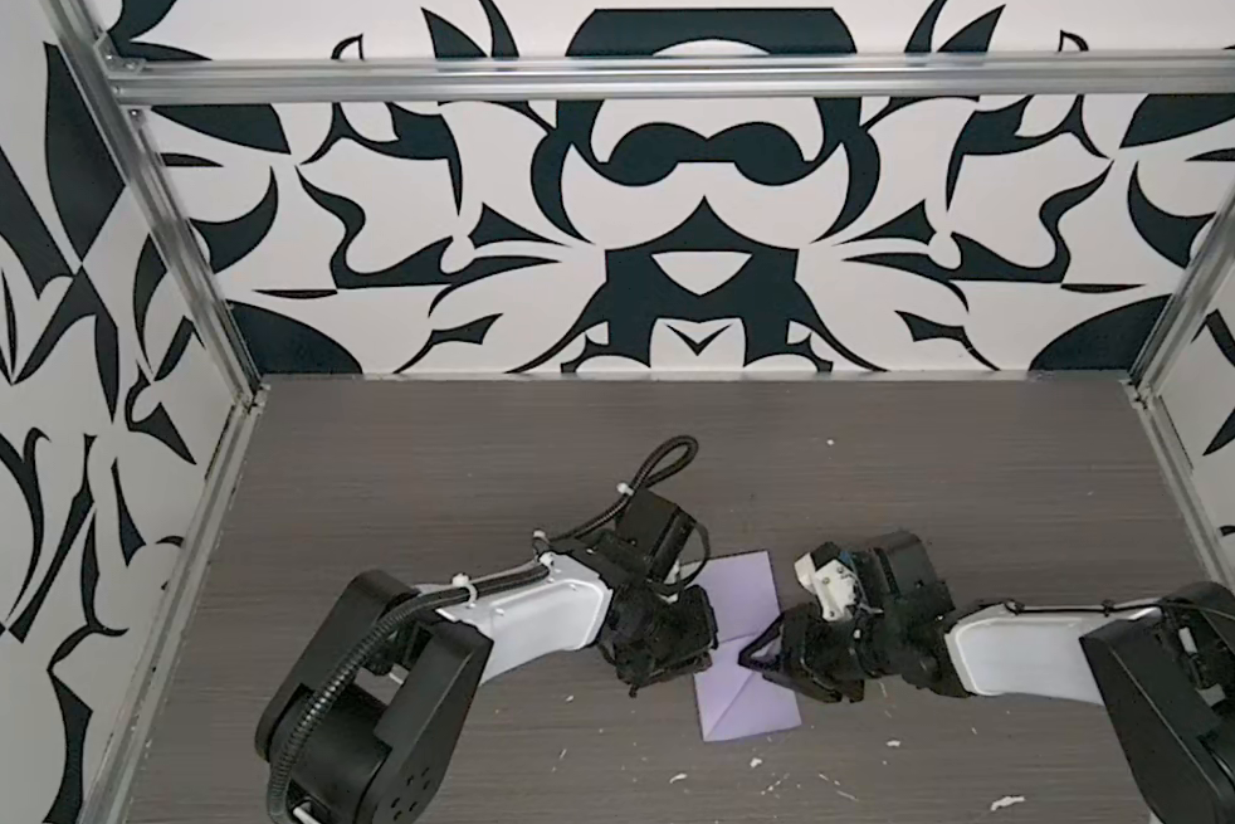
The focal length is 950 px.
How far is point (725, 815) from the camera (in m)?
0.882
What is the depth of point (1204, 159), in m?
1.046
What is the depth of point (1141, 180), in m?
1.079
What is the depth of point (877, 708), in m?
0.952
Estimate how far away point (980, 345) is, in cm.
126.2
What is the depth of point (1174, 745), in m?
0.506
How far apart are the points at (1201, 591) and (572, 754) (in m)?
0.577
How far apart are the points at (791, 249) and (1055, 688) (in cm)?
67.4
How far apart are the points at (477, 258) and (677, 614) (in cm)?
53.2
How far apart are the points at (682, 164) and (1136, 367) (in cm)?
69.1
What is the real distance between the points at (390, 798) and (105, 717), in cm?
60.0
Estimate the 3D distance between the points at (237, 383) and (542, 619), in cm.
81.0
